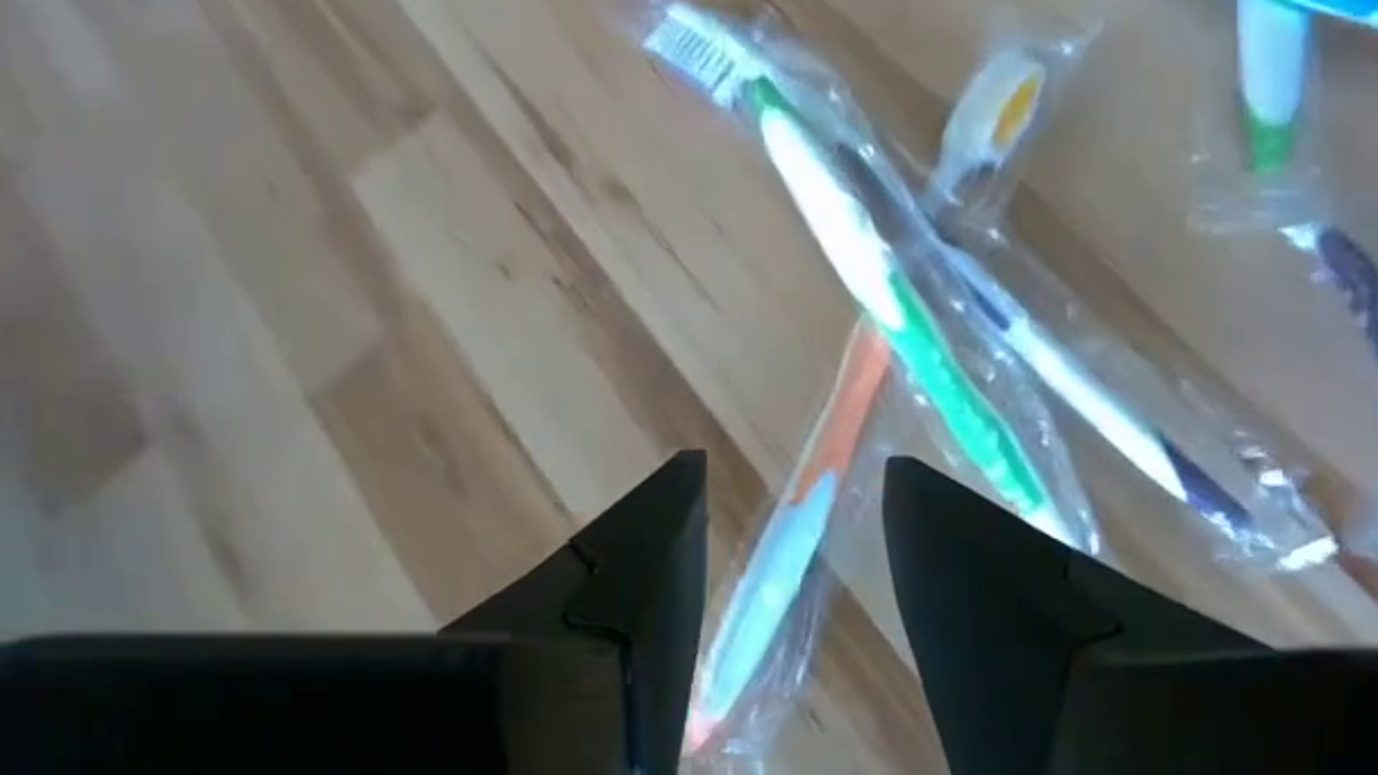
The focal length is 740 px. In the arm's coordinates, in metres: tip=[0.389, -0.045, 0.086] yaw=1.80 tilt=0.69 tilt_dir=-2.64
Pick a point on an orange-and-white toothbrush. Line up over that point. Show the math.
Orange-and-white toothbrush: at (801, 510)
Spot straight below the gripper: (843, 543)
Error right in the picture ≈ -0.009 m
Error up in the picture ≈ 0.008 m
Picture right, in the arm's axes = (cos(yaw), sin(yaw)) = (cos(1.80), sin(1.80)) = (-0.227, 0.974)
Picture up, in the arm's axes = (-sin(yaw), cos(yaw)) = (-0.974, -0.227)
Move = error right · picture right + error up · picture up = -0.009 · (-0.227, 0.974) + 0.008 · (-0.974, -0.227) = (-0.006, -0.011) m
Target = tip + move = (0.389, -0.045) + (-0.006, -0.011) = (0.383, -0.056) m
Distance to move = √((-0.006)² + (-0.011)²) = 0.013 m
Lined up before the move (within 0.02 m)? 0.013 < 0.02, so yes
